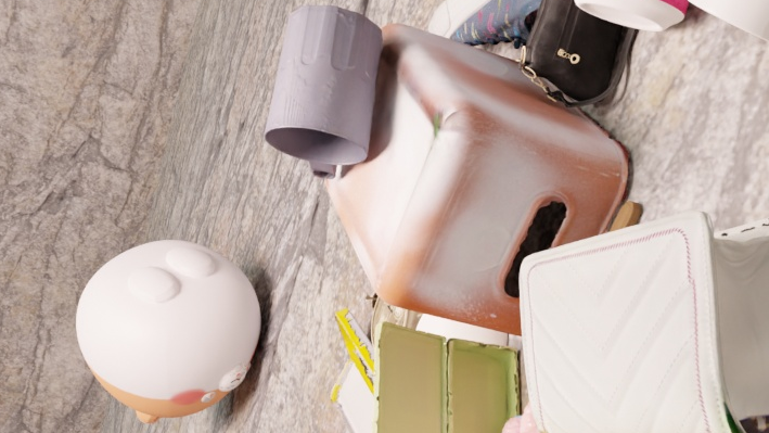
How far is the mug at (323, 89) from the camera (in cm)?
82.6
